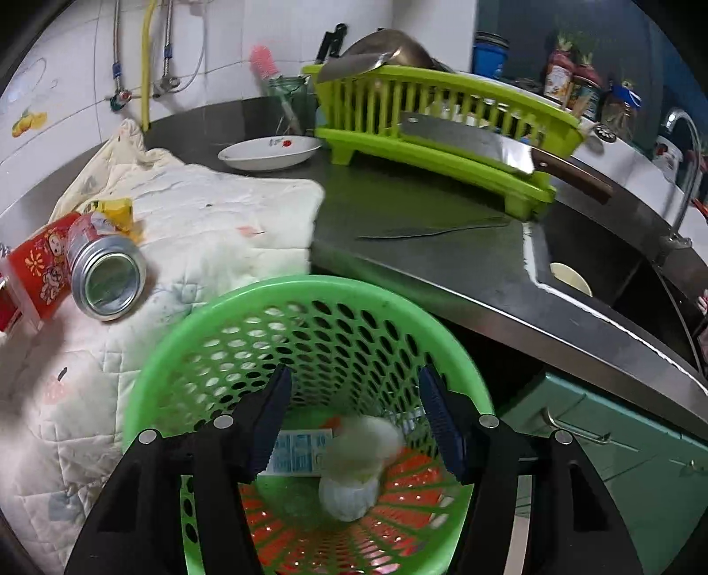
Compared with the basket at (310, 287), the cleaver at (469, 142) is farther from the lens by 4.2 cm.
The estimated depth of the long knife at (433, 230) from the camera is 28.0 cm.
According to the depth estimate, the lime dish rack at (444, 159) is 31.9 cm from the camera.
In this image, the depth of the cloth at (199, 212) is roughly 26.1 cm.
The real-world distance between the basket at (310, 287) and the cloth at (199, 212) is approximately 16.1 cm.
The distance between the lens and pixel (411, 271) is 22.7 cm.
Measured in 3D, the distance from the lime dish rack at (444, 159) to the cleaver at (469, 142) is 4.5 cm.
